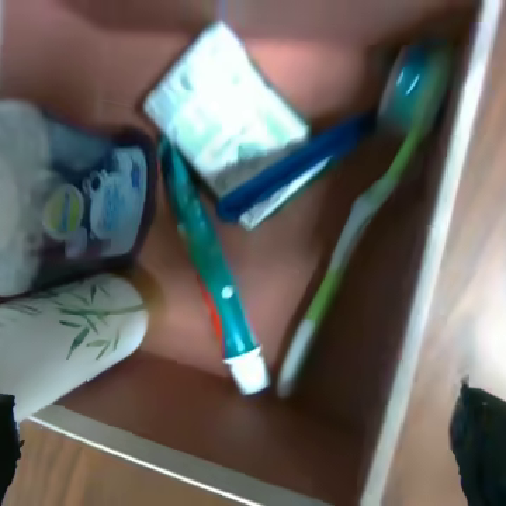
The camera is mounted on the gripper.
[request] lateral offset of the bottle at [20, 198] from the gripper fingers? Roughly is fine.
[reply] Something like 3 inches to the left.
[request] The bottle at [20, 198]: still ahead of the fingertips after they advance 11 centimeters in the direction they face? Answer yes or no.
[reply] No.
